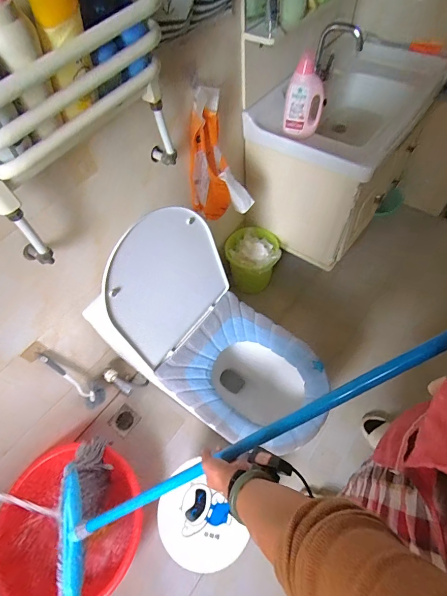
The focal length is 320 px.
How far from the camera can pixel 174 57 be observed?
2.602 feet

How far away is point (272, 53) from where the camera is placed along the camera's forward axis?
0.99 m

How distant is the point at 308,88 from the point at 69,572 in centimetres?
150.8

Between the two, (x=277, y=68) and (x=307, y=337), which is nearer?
(x=277, y=68)

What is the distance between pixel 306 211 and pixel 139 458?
1.23m

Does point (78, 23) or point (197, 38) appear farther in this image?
point (197, 38)

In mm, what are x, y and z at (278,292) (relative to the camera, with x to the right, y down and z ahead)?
(315, -31, 1869)

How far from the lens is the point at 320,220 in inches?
52.65

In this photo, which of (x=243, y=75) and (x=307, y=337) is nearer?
(x=243, y=75)

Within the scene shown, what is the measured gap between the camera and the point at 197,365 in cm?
100.0

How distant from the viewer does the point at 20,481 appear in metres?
0.99

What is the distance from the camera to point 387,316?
191.6 centimetres

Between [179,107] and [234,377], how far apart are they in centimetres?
90.0

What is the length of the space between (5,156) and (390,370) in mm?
679

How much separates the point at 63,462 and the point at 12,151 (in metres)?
1.02

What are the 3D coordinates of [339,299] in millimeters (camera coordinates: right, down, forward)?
(666, 7, 1860)

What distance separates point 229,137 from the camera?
45.27 inches

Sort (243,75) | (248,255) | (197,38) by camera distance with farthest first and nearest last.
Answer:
(248,255) → (243,75) → (197,38)

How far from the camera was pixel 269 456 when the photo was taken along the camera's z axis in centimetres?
50.9

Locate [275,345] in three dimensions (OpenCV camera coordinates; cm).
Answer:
(16.6, 15.3, 103.4)

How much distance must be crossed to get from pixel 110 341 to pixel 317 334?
4.420ft

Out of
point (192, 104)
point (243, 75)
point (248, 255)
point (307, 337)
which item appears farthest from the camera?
point (307, 337)

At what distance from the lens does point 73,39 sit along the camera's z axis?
44.7 centimetres
